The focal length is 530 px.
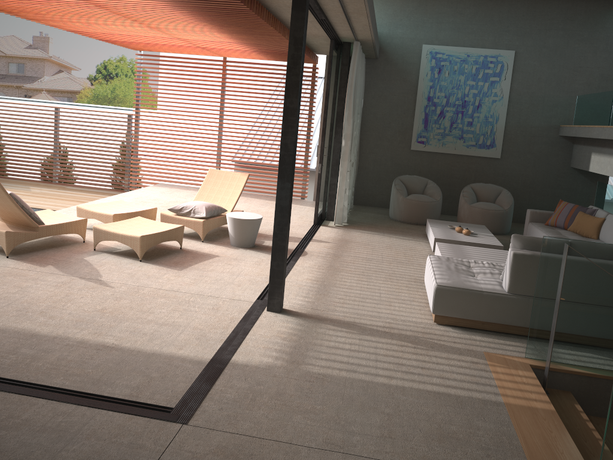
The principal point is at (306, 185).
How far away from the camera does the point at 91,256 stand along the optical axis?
5817mm

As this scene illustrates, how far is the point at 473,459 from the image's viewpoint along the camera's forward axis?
110 inches

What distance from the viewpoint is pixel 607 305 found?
13.1 feet

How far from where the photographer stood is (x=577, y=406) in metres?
3.80

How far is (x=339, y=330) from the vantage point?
4347 mm

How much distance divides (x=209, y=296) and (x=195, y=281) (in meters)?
0.46

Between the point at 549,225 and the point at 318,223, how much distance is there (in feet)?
11.6

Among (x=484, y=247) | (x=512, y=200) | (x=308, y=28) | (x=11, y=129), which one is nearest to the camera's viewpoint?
(x=484, y=247)

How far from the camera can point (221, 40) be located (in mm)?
8242

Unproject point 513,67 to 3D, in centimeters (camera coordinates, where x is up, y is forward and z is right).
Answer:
(225, 1009, 396)

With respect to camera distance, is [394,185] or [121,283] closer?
[121,283]

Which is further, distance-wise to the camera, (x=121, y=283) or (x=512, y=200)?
(x=512, y=200)

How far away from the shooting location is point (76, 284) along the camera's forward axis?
4.93 metres

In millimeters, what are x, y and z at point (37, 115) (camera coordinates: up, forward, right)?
(2661, 20041, -10194)

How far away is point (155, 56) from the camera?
1122cm

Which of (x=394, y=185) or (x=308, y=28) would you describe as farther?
(x=394, y=185)

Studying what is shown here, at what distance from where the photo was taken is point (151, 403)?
3096 millimetres

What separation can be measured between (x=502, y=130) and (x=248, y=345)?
26.0 ft

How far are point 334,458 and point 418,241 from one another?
5.48 meters

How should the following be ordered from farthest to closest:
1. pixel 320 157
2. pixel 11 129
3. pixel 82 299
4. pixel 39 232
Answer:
pixel 11 129 > pixel 320 157 > pixel 39 232 > pixel 82 299

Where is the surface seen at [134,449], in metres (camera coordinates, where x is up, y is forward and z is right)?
(-1.32, 2.64, -0.86)

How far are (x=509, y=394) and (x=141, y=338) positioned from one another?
2622mm

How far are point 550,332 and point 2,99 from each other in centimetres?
2277
